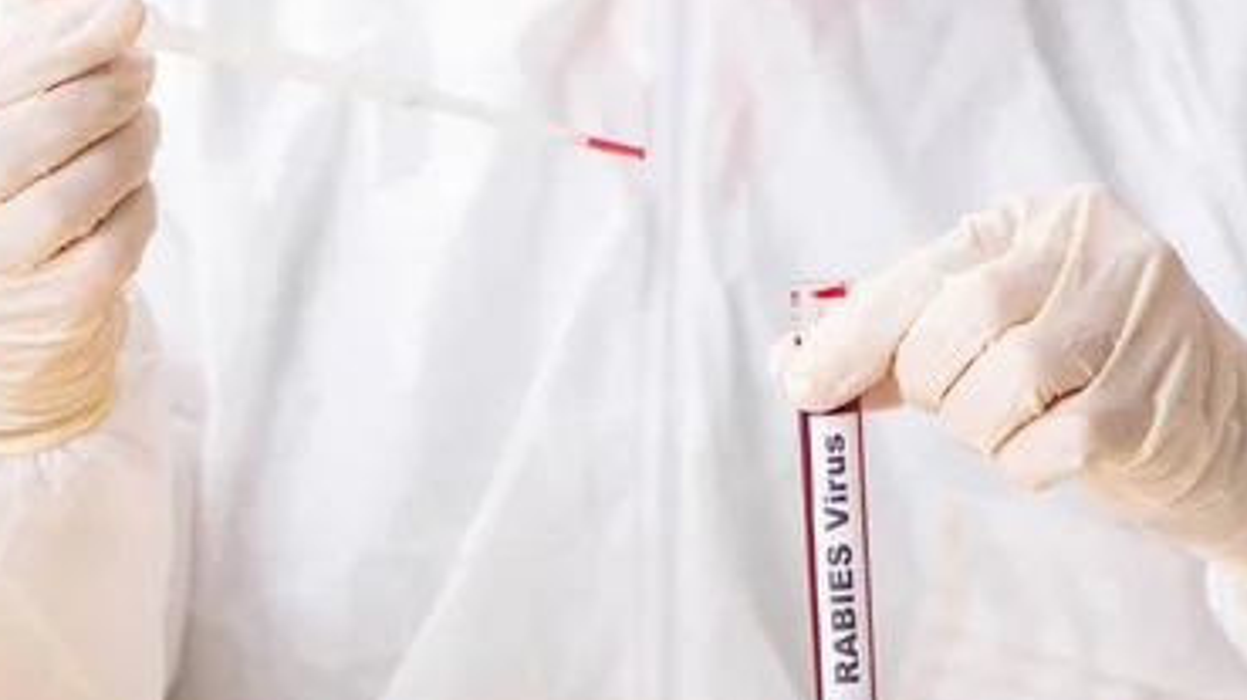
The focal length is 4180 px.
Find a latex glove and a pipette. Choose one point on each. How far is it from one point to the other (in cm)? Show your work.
Latex glove: pixel (1110, 387), depth ≈ 124.9 cm
Pipette: pixel (363, 82), depth ≈ 130.4 cm
Difference in the image plane ≈ 24.7 cm
Depth difference = 130.4 − 124.9 = 5.5 cm
Distance = √(difference in the image plane² + depth difference²) = √(24.7² + 5.5²) = 25.3 cm
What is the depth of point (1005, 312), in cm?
123.3
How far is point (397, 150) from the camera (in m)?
1.59
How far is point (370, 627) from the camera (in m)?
1.54
